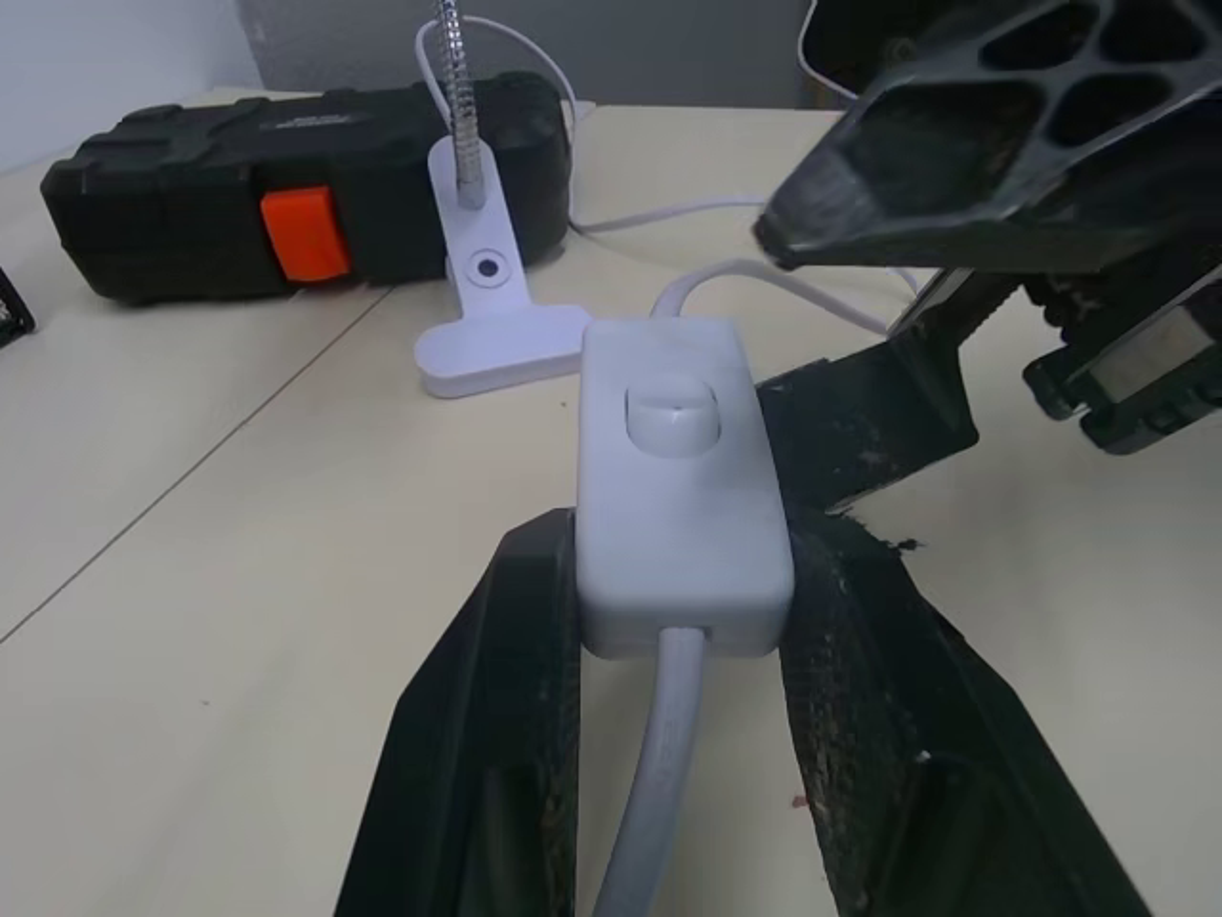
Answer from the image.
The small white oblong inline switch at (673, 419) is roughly 11 millimeters across.
